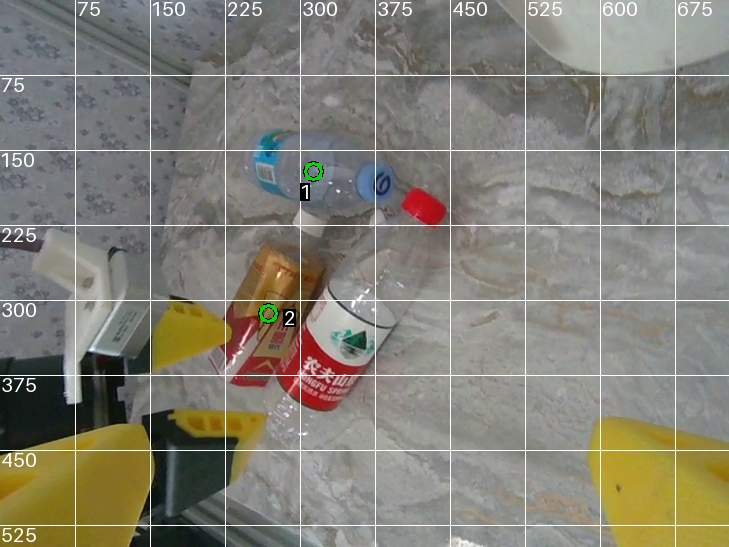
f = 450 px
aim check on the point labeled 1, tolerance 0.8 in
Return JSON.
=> {"result": false}
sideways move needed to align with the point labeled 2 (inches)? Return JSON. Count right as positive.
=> {"right_in": -3.6}
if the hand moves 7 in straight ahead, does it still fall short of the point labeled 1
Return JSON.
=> {"result": true}
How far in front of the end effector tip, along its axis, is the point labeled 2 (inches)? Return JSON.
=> {"result_in": 11.5}
